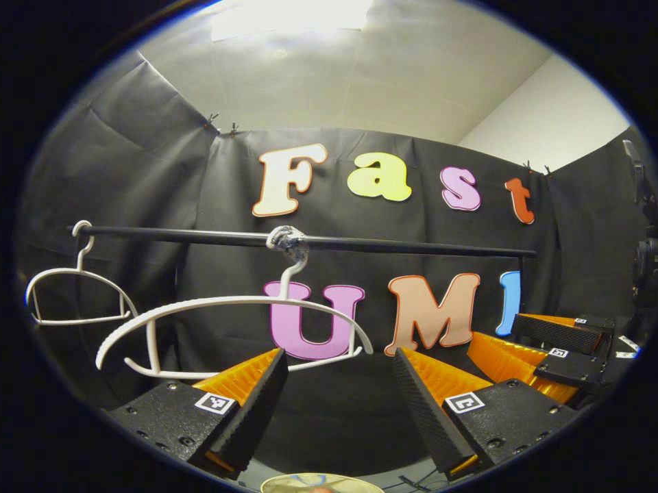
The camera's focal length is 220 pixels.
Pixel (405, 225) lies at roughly 0.663 metres from the camera.
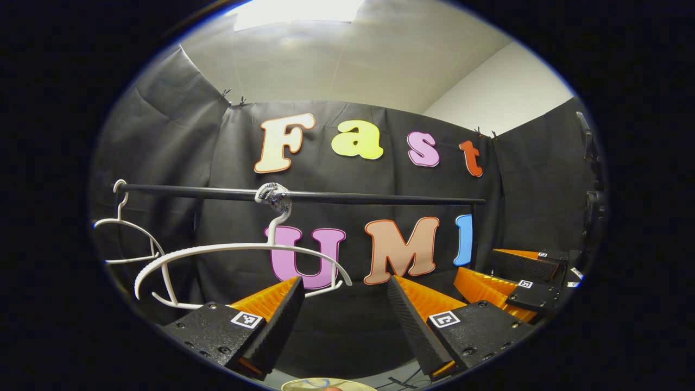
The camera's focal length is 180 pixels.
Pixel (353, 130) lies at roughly 0.753 metres from the camera.
